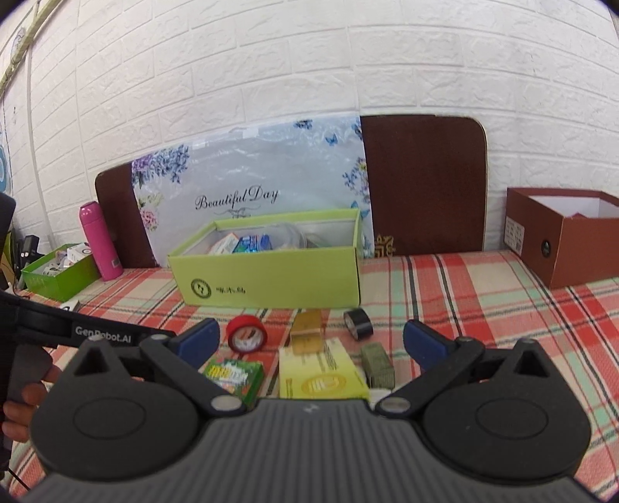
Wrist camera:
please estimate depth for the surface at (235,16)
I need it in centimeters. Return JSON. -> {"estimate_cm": 39.2}
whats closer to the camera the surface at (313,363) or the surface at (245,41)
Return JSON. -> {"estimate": "surface at (313,363)"}
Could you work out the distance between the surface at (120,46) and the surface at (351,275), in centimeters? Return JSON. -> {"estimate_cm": 71.7}
